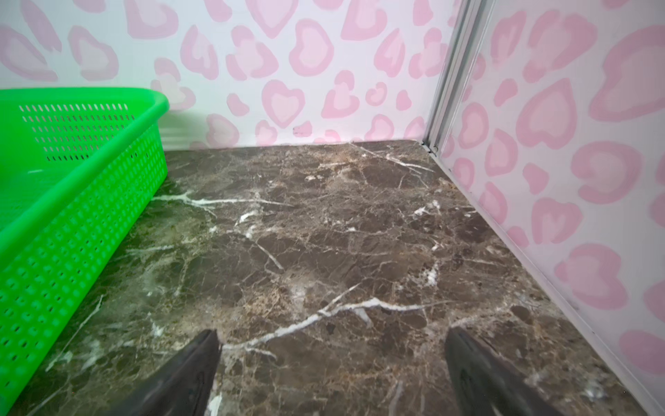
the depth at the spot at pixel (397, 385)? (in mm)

166 millimeters

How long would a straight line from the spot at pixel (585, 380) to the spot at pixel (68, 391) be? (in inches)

14.6 inches

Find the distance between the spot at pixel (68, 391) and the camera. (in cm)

16.0 centimeters

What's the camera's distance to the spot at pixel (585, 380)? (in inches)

6.8 inches

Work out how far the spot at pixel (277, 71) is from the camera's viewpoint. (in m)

0.377 meters

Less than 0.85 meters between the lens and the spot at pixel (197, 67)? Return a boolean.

true

